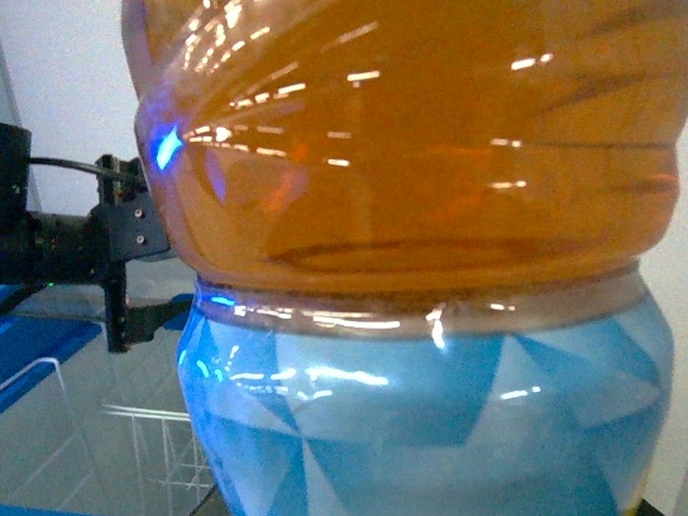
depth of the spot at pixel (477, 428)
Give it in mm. It's 74 millimeters away.
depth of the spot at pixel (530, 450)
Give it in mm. It's 69 millimeters away.
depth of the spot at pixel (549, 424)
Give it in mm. It's 82 millimeters away.
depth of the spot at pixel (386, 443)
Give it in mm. It's 68 millimeters away.
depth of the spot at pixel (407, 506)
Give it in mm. It's 64 millimeters away.
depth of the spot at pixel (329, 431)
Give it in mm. It's 74 millimeters away.
